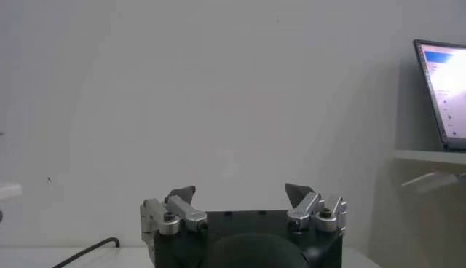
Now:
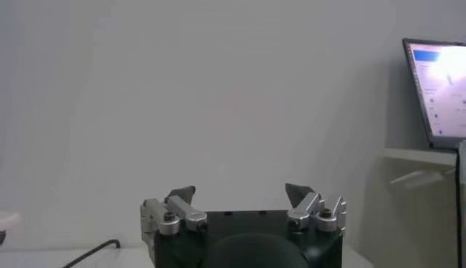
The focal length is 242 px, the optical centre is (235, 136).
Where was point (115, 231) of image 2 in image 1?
[115, 229]
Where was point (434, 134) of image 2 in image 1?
[448, 135]
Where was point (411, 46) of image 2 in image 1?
[423, 47]
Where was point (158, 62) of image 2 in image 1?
[166, 55]
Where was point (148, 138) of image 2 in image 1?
[152, 132]
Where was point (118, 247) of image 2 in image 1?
[117, 246]
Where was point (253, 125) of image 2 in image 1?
[261, 122]
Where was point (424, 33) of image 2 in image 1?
[435, 34]
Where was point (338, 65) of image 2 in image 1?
[348, 64]
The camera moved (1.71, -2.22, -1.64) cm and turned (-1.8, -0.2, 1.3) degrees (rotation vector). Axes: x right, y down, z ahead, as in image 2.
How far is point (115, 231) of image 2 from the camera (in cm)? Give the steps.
In image 1: (115, 229)
Lens distortion: small
With the camera's turn undone = (115, 229) rotated by (1.8, 0.2, -1.3) degrees = (119, 223)
Shift in y = 223 - 231 = -8 px, too small to triangulate
Depth ~ 49.9 cm
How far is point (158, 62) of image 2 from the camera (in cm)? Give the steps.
In image 1: (166, 55)
Lens distortion: small
With the camera's turn undone = (166, 55) rotated by (1.8, 0.2, -1.3) degrees = (164, 48)
Shift in y = 48 - 62 = -14 px
Pixels from centre = 48 - 136 = -88 px
Depth = (focal length * move down - pixels from centre * move ahead) / shift = (242 * (-2.22) - (-88) * (-1.64)) / (-14) = (-537.24 - 144.32) / (-14) = -681.56 / (-14) = 48.7 cm
